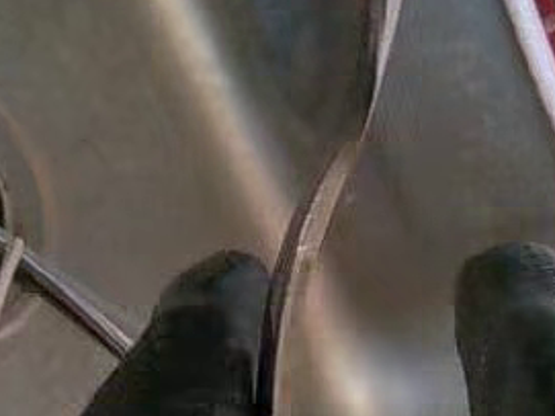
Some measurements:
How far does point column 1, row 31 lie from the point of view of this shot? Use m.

0.298 m

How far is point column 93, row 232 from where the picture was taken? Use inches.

11.9 in

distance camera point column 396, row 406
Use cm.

35.2 cm

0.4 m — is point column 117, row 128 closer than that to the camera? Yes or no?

Yes

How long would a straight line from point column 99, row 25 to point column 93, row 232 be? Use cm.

8.7 cm

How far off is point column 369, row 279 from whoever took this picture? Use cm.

35.8 cm

